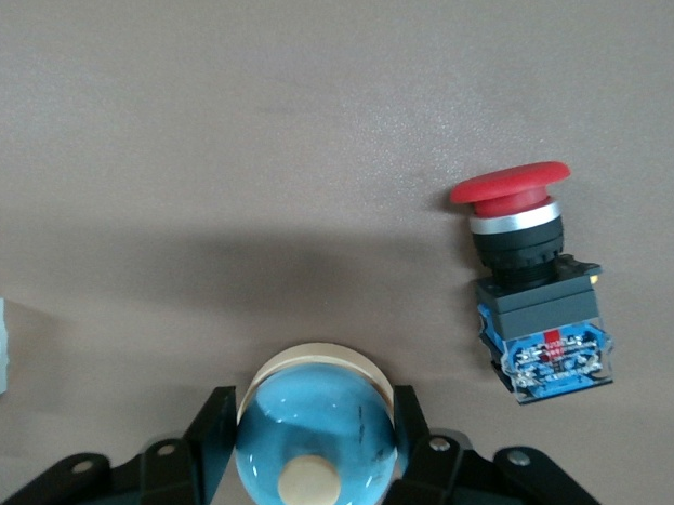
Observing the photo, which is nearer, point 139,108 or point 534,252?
point 534,252

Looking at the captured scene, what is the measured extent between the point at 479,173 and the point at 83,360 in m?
0.18

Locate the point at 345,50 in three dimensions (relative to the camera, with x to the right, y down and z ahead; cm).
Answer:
(0.3, -7.7, 15.8)

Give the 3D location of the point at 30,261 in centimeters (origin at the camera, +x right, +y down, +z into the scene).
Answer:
(-12.9, 0.4, 17.6)

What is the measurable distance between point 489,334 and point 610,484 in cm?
8.9

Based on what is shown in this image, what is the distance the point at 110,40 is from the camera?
162 mm

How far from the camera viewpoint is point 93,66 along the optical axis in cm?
16.4

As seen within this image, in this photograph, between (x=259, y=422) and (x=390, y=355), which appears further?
(x=390, y=355)

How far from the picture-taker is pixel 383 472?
143 mm

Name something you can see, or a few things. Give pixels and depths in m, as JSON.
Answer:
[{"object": "red pushbutton", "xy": [530, 283], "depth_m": 0.139}, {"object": "bell", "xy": [315, 430], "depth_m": 0.138}]

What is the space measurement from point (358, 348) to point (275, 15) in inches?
5.27

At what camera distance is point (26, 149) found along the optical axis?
0.558ft

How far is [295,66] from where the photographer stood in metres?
0.16

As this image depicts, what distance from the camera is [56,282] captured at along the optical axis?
176mm

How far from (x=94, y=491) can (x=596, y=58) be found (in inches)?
8.19

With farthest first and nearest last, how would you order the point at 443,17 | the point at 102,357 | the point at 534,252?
the point at 102,357 → the point at 443,17 → the point at 534,252

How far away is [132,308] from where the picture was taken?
0.18 meters

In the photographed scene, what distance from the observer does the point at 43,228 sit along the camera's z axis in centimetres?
17.4
